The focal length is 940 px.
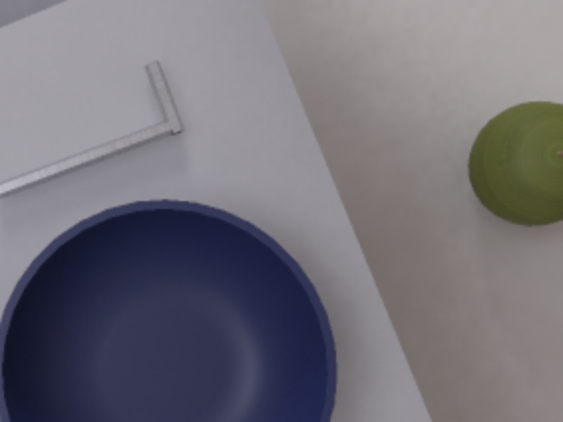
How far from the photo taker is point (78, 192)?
0.324m

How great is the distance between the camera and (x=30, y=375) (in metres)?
0.300

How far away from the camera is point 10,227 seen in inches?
12.55

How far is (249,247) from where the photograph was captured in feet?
1.012

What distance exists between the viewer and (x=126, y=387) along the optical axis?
0.315 m

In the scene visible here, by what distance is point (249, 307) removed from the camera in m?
0.320
